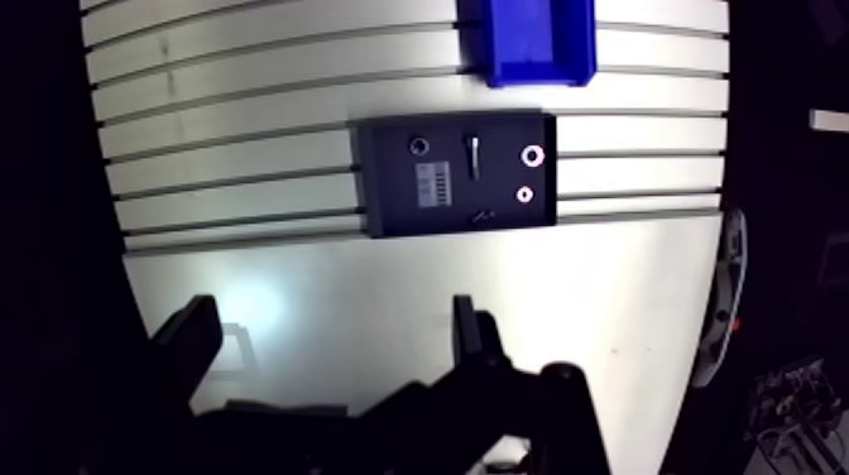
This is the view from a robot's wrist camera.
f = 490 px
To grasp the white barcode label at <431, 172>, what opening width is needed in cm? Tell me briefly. The white barcode label at <431, 172>: about 3.6 cm.
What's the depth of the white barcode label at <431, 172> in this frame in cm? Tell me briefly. It's roughly 52.9 cm from the lens.
